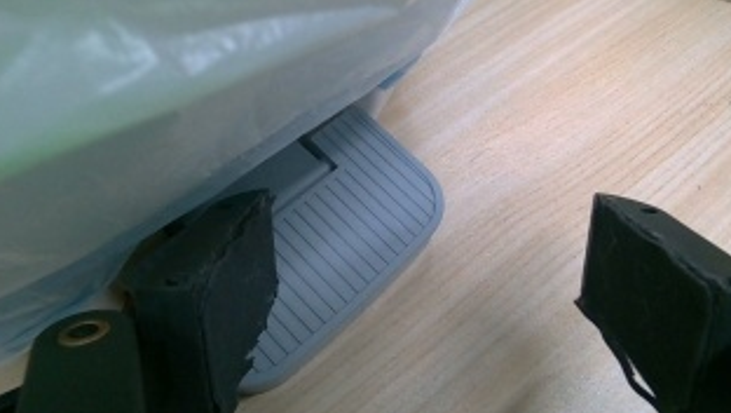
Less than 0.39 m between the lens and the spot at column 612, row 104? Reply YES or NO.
YES
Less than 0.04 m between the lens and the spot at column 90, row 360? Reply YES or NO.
NO
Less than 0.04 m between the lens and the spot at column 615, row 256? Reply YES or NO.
NO
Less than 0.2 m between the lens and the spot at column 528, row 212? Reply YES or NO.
YES
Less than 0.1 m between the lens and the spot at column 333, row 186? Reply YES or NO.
NO
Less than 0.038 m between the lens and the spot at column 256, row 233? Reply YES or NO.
NO
